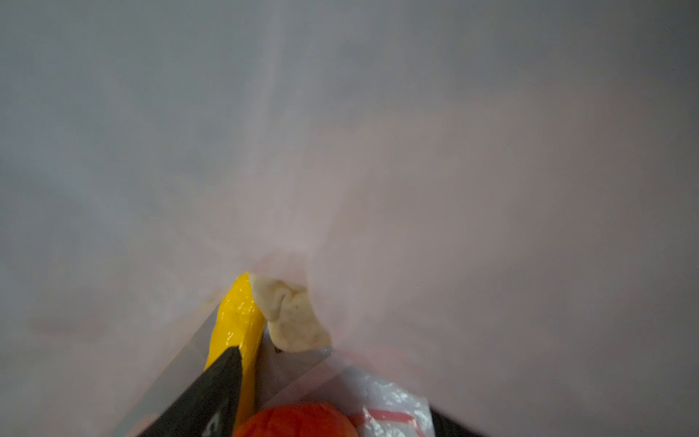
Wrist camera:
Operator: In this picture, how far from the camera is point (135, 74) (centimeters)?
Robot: The camera is 22.2 centimeters from point (135, 74).
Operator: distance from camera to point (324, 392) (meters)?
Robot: Roughly 0.144 meters from the viewpoint.
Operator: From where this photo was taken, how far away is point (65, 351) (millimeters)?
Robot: It's roughly 236 millimeters from the lens.
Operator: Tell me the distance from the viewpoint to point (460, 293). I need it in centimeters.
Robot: Roughly 12.3 centimeters.
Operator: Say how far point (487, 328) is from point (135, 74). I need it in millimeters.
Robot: It comes to 325 millimeters.
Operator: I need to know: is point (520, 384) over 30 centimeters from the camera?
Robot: No
